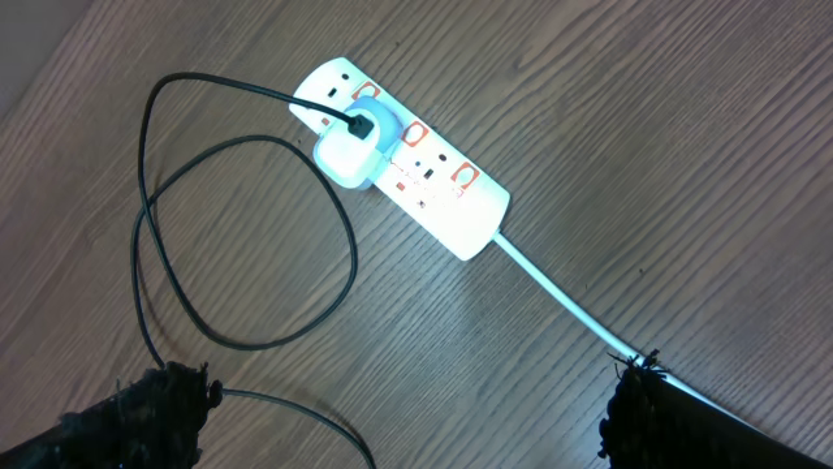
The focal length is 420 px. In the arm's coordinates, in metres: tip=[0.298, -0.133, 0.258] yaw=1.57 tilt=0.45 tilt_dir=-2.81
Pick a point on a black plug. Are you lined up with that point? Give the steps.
Black plug: at (359, 128)
Spot straight below the gripper: (463, 272)
Gap right in the picture ≈ -0.072 m
Gap up in the picture ≈ 0.109 m
Picture right, in the arm's axes = (cos(yaw), sin(yaw)) = (cos(1.57), sin(1.57)) = (0.001, 1.000)
Picture up, in the arm's axes = (-sin(yaw), cos(yaw)) = (-1.000, 0.001)
Move = gap right × picture right + gap up × picture up = -0.072 × (0.001, 1.000) + 0.109 × (-1.000, 0.001) = (-0.109, -0.072) m
Target = tip + move = (0.298, -0.133) + (-0.109, -0.072) = (0.189, -0.205) m
Distance to move = √((-0.109)² + (-0.072)²) = 0.131 m
Lined up (within 0.02 m)? 0.131 ≥ 0.02, so no
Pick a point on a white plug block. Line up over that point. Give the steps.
White plug block: at (447, 193)
Spot straight below the gripper: (463, 272)
Gap right in the picture ≈ -0.012 m
Gap up in the picture ≈ 0.065 m
Picture right, in the arm's axes = (cos(yaw), sin(yaw)) = (cos(1.57), sin(1.57)) = (0.001, 1.000)
Picture up, in the arm's axes = (-sin(yaw), cos(yaw)) = (-1.000, 0.001)
Move = gap right × picture right + gap up × picture up = -0.012 × (0.001, 1.000) + 0.065 × (-1.000, 0.001) = (-0.065, -0.012) m
Target = tip + move = (0.298, -0.133) + (-0.065, -0.012) = (0.233, -0.145) m
Distance to move = √((-0.065)² + (-0.012)²) = 0.066 m
Lined up already (within 0.02 m)? 0.066 ≥ 0.02, so no
